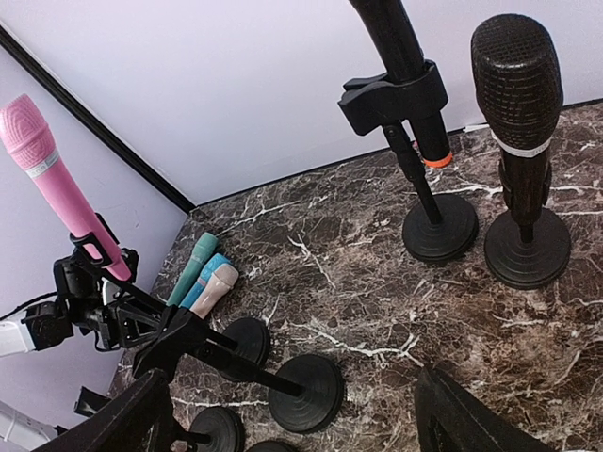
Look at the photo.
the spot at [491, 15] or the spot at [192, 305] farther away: The spot at [192, 305].
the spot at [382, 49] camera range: 0.233 meters.
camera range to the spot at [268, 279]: 0.567 meters.
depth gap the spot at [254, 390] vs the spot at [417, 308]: 0.065 meters.
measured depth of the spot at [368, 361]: 0.366 meters.
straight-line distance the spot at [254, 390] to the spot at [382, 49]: 0.457 meters.
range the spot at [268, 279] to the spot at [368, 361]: 0.252 meters.
